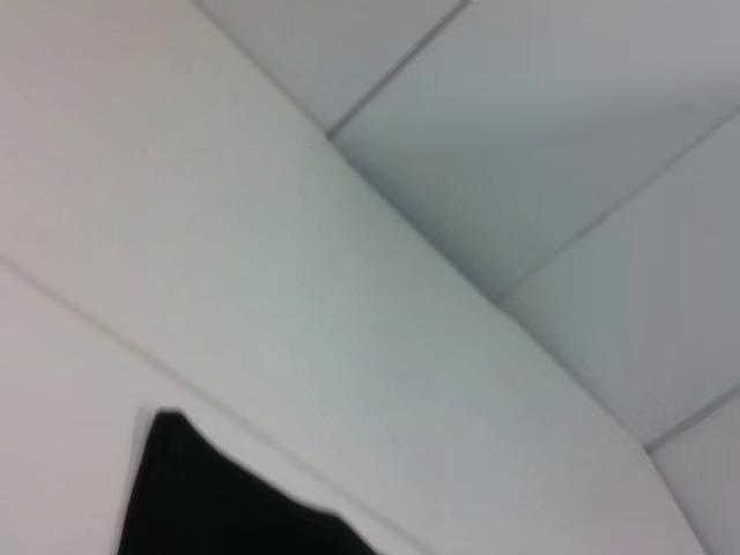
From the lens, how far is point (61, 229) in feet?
1.116

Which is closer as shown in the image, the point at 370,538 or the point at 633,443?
the point at 370,538

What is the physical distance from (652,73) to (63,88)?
0.730m

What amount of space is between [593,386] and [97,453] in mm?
932

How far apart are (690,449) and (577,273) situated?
312mm

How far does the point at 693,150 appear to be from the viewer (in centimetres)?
94.4

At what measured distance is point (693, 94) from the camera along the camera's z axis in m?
0.910

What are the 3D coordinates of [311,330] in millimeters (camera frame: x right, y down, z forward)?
(-35, 34, 484)

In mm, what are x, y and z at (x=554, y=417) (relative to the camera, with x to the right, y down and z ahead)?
(227, 162, 836)

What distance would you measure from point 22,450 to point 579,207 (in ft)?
2.810

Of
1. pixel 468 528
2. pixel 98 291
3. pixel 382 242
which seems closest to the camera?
pixel 98 291

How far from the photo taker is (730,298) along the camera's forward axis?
101.1cm

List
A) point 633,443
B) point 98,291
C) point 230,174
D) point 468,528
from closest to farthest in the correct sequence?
point 98,291, point 468,528, point 230,174, point 633,443

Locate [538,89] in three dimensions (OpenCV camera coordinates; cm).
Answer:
(22.1, -24.1, 89.1)

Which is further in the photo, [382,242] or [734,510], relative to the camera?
[734,510]

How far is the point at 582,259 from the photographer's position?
39.77 inches

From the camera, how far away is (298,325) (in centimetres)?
47.2

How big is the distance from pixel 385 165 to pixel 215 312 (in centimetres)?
55.4

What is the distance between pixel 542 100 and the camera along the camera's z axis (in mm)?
897

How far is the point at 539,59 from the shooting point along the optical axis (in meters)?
0.872

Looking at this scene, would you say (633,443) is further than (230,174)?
Yes

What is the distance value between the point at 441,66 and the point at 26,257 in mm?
656

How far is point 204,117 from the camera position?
1.944 ft
